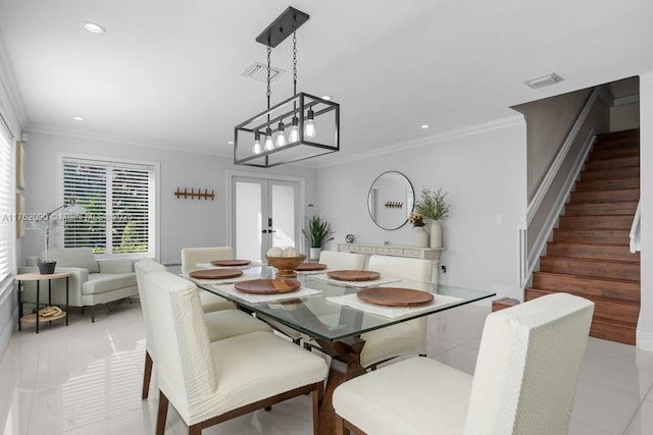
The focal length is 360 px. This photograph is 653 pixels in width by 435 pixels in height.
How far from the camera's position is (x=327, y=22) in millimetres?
2137

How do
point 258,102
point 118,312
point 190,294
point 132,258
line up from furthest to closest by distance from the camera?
point 132,258 > point 118,312 > point 258,102 > point 190,294

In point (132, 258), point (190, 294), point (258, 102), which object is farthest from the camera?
point (132, 258)

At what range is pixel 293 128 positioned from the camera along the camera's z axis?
2193 mm

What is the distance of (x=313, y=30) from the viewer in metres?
2.21

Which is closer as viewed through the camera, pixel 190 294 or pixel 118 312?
pixel 190 294

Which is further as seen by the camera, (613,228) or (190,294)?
(613,228)

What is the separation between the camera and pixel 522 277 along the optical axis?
155 inches

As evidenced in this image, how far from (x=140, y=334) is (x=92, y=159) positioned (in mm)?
2635

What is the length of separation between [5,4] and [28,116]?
2.53 metres

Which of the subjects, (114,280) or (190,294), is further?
(114,280)

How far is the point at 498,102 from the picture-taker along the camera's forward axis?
3.55 m

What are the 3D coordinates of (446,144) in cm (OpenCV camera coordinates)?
(159, -97, 477)

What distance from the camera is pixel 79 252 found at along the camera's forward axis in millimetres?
4387

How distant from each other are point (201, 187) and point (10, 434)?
13.4 feet

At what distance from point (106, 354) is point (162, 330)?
1954mm

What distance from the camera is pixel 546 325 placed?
2.73 ft

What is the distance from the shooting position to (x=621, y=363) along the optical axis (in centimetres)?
266

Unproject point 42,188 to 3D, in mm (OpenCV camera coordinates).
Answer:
(-3451, -347, 4363)

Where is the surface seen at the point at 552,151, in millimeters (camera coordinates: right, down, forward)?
(2845, -835, 4523)

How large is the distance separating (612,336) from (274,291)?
321 centimetres

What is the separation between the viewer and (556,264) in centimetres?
403

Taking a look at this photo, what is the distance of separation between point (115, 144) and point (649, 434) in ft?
19.0
